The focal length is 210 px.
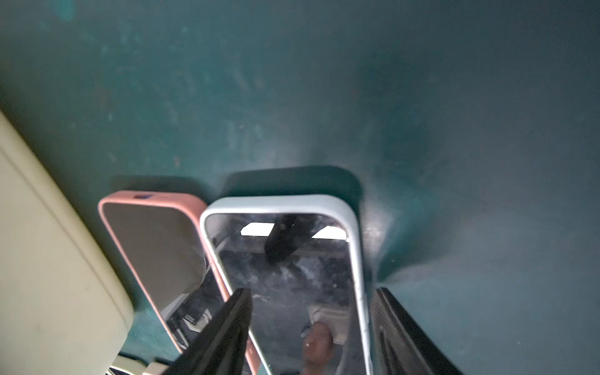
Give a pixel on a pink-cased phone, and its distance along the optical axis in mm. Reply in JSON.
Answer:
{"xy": [156, 246], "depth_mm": 125}

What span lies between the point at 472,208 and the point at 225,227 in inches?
4.01

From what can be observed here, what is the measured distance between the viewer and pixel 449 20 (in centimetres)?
5.9

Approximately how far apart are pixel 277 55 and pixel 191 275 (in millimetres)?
124

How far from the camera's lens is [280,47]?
0.073m

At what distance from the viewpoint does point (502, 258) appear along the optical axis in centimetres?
8.4

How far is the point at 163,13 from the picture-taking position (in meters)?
0.078

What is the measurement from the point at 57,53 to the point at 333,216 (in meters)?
0.144

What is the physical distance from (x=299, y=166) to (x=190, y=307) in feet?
0.418

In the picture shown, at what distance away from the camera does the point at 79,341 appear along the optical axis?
142 mm

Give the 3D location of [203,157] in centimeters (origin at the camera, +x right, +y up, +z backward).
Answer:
(-4.8, 1.1, -10.0)

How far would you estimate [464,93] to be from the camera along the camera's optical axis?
0.065m

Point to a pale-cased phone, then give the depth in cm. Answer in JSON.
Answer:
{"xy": [285, 259], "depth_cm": 9.8}

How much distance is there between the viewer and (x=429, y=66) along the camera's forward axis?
65 mm

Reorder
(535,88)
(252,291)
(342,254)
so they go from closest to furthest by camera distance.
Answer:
(535,88)
(342,254)
(252,291)

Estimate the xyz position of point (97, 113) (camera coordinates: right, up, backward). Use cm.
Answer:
(-10.5, 3.2, -10.6)

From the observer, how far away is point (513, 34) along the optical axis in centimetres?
5.7

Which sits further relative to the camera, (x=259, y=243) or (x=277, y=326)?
(x=277, y=326)

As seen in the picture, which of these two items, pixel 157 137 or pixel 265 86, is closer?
pixel 265 86
